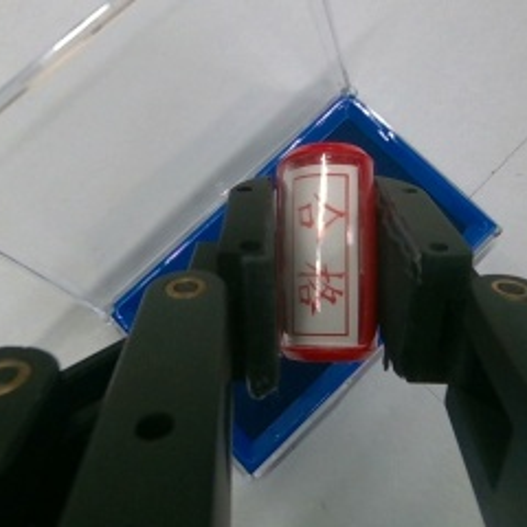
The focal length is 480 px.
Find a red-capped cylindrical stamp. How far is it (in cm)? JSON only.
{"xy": [326, 231], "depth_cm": 10.2}
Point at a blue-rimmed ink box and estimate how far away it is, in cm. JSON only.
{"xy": [84, 172], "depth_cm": 21.1}
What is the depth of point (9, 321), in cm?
20.0
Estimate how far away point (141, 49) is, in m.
0.222
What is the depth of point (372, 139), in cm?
19.4
